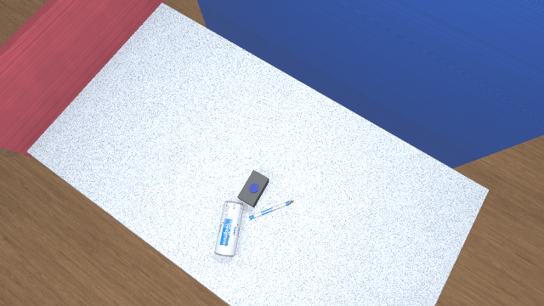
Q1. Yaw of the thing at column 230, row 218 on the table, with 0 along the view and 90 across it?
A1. 13 degrees

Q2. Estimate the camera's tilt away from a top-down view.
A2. 16 degrees

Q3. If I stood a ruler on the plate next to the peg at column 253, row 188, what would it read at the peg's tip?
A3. 0.8 cm

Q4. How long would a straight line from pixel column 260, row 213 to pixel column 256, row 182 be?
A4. 8.9 cm

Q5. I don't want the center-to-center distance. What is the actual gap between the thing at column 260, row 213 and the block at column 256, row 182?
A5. 1.7 cm

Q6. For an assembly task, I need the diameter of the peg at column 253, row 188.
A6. 2.3 cm

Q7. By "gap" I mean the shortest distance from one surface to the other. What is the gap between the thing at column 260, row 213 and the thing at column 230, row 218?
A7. 2.1 cm

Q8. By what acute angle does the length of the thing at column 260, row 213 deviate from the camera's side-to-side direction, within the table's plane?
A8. 21 degrees

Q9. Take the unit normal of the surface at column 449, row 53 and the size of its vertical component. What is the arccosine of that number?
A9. 90 degrees

